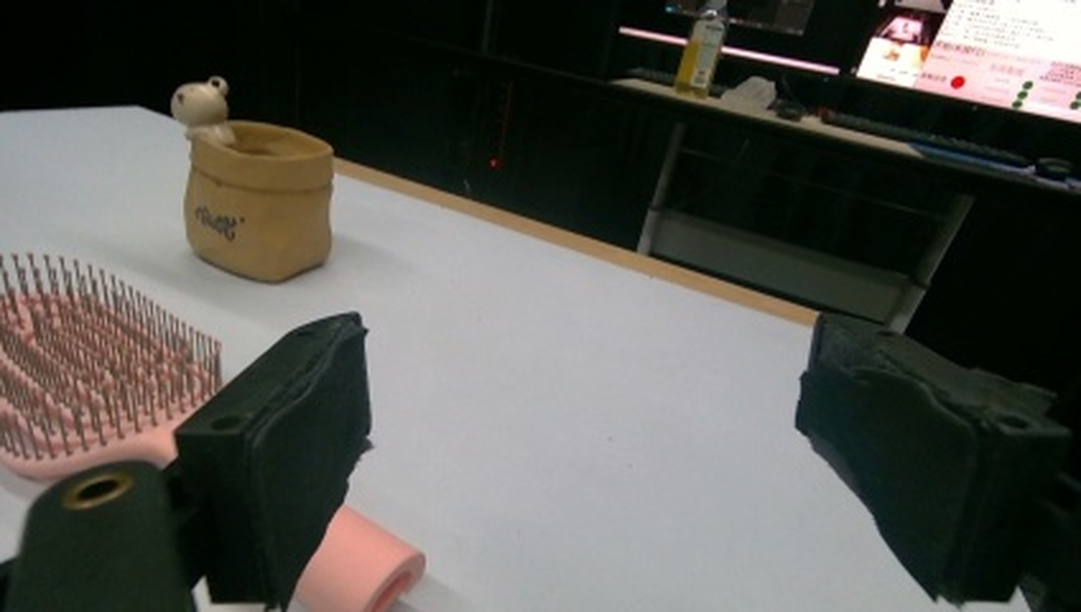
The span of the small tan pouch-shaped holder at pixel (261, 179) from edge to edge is 0.080 meters.
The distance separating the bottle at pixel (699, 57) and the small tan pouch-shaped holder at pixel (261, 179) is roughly 1.180 meters.
